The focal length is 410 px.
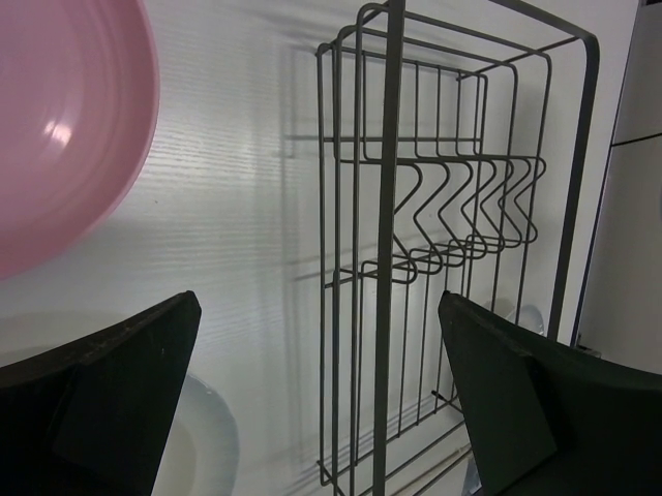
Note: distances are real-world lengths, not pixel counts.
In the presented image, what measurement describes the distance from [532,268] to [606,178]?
48.3cm

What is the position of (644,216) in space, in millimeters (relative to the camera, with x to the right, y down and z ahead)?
(662, -68, 857)

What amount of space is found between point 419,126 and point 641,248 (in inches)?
30.30

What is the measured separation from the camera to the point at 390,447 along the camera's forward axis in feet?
1.487

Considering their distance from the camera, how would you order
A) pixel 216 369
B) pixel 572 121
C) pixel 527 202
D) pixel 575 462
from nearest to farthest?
pixel 575 462
pixel 216 369
pixel 527 202
pixel 572 121

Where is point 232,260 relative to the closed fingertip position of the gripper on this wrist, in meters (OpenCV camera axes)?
(-0.065, -0.010, 0.133)

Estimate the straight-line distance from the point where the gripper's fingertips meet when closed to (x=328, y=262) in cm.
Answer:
19.0

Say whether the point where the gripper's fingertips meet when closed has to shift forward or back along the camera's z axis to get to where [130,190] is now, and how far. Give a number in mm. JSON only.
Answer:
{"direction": "forward", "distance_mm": 83}

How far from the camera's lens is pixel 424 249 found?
41.8 cm

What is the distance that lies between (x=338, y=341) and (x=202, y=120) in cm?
21.5

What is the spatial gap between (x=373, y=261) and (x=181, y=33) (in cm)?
22.6

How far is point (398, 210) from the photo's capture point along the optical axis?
1.225 feet

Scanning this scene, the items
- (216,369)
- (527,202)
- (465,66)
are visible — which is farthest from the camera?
(527,202)

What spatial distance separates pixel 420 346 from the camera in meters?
0.446

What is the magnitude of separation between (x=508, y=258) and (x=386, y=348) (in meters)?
0.364

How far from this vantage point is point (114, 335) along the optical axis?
0.324 ft

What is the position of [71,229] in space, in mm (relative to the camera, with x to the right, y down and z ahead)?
(-132, -9, 202)

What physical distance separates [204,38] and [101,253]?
0.460 feet

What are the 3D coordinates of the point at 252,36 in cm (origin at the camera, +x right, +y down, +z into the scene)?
(-5.3, -13.7, 26.0)

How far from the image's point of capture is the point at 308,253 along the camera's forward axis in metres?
0.324

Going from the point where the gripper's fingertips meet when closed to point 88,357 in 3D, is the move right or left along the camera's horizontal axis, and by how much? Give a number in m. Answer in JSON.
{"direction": "left", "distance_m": 0.046}

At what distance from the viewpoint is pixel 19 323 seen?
0.209 meters

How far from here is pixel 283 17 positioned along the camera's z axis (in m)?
0.270

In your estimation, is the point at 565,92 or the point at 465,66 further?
the point at 565,92

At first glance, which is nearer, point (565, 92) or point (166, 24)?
point (166, 24)

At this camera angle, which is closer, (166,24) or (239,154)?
(166,24)

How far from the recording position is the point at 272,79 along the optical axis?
0.274m
